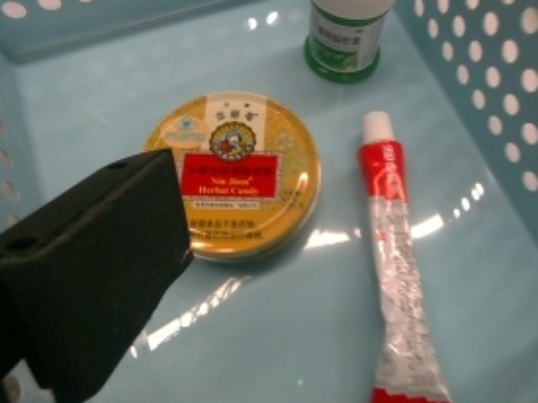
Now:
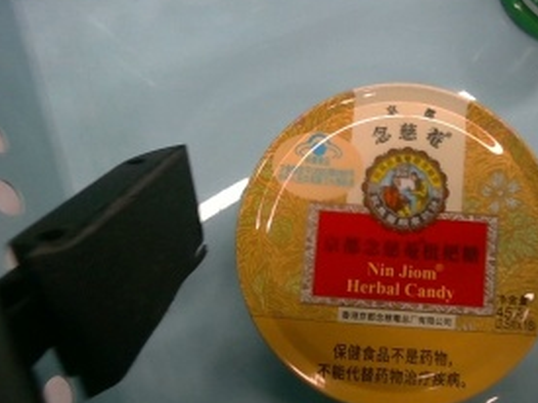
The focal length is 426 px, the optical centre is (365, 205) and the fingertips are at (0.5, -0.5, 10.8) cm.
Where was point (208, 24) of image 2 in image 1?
[135, 79]
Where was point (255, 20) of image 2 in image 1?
[163, 76]
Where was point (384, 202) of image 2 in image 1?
[221, 148]
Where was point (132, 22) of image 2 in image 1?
[88, 80]
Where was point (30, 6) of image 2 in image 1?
[26, 72]
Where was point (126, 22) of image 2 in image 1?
[85, 80]
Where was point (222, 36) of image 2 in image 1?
[143, 85]
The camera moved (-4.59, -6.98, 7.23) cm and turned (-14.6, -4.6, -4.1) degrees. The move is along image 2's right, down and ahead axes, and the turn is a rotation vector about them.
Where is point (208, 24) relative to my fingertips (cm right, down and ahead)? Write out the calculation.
Match in image 1: (135, 79)
Lens distortion: small
Corrected for the turn = (135, 79) rotated by (14.6, 4.6, 4.1) degrees = (167, -60)
Disparity in y = -60 - 24 = -84 px
Pixels from centre = -60 - 205 = -265 px
Depth = (focal length × move down - pixels from centre × move ahead) / disparity = (426 × (-6.98) - (-265) × 7.23) / (-84) = (-2973.48 - (-1915.95)) / (-84) = -1057.53 / (-84) = 12.6 cm
Right of the camera = (x - centre x) × depth / focal length = (208 - 365) × 12.6 / 426 = -4.6 cm
Down from the camera = (y - centre y) × depth / focal length = (24 - 205) × 12.6 / 426 = -5.4 cm
Offset = (right, down, depth) - fingertips = (-4.6, -5.4, 12.6) - (0.5, -0.5, 10.8) = (-5.1, -4.9, 1.8) cm
If I closed now, would that point be between the fingertips? no
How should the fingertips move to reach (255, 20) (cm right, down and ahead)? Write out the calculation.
Match in image 1: (163, 76)
Lens distortion: small
Corrected for the turn = (163, 76) rotated by (14.6, 4.6, 4.1) degrees = (196, -63)
Disparity in y = -63 - 20 = -83 px
Pixels from centre = -63 - 205 = -268 px
Depth = (focal length × move down - pixels from centre × move ahead) / disparity = (426 × (-6.98) - (-268) × 7.23) / (-83) = (-2973.48 - (-1937.64)) / (-83) = -1035.84 / (-83) = 12.5 cm
Right of the camera = (x - centre x) × depth / focal length = (255 - 365) × 12.5 / 426 = -3.2 cm
Down from the camera = (y - centre y) × depth / focal length = (20 - 205) × 12.5 / 426 = -5.4 cm
Offset = (right, down, depth) - fingertips = (-3.2, -5.4, 12.5) - (0.5, -0.5, 10.8) = (-3.7, -4.9, 1.7) cm
If I closed now, would that point be between the fingertips? no
